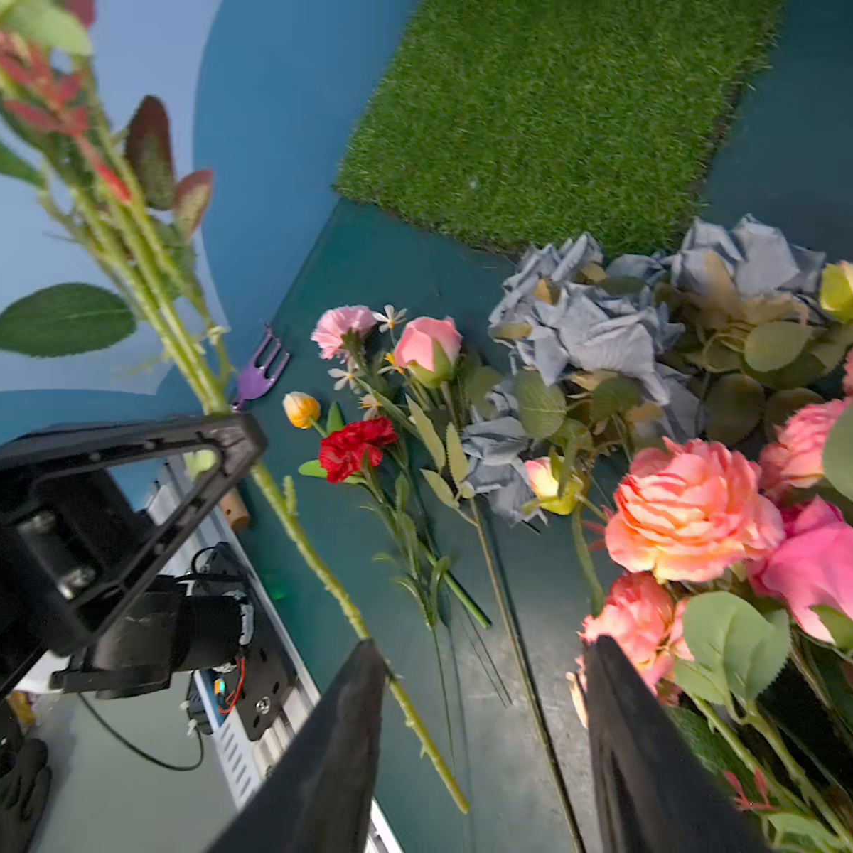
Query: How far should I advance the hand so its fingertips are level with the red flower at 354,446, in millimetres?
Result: 310 mm
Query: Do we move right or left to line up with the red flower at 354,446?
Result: Left
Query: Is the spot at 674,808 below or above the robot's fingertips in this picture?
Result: Below
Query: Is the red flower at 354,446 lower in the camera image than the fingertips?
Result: No
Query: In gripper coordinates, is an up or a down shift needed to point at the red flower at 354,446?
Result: Down
